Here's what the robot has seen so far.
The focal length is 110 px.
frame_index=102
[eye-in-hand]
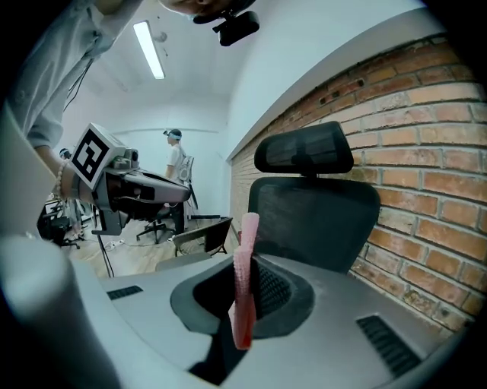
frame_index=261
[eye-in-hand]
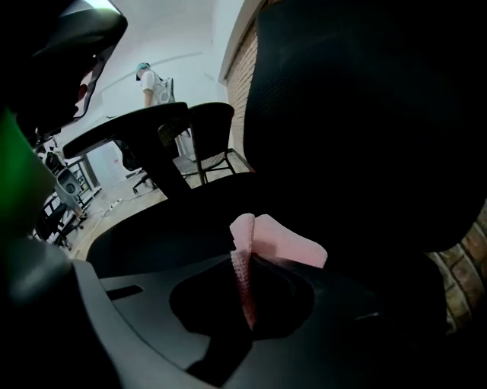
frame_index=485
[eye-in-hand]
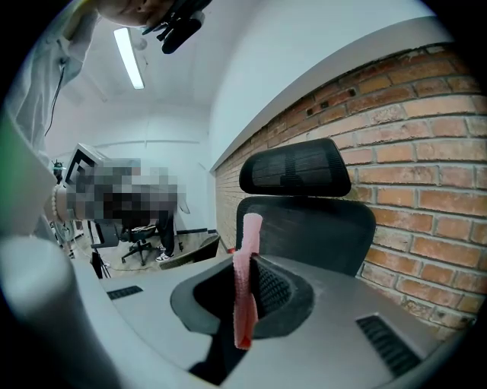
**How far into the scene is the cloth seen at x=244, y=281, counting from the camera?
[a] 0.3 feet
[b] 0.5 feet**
a

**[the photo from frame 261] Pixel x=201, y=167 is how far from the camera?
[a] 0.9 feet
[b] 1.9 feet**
b

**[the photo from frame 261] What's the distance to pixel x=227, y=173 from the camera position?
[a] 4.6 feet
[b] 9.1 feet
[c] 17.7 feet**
a

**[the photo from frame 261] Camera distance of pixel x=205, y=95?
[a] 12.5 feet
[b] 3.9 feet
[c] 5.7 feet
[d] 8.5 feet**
c

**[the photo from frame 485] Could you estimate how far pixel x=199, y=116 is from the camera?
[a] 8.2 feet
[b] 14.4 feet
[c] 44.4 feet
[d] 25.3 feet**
a

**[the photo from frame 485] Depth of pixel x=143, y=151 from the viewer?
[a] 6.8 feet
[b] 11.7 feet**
a

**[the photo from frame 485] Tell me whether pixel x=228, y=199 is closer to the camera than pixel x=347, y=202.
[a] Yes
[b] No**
b

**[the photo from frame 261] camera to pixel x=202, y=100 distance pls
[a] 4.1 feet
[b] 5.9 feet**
b

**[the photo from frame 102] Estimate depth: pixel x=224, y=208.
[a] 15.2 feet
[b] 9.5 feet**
b

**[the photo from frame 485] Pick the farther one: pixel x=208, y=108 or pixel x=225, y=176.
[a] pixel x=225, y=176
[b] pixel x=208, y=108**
b

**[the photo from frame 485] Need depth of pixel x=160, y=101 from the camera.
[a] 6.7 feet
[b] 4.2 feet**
a

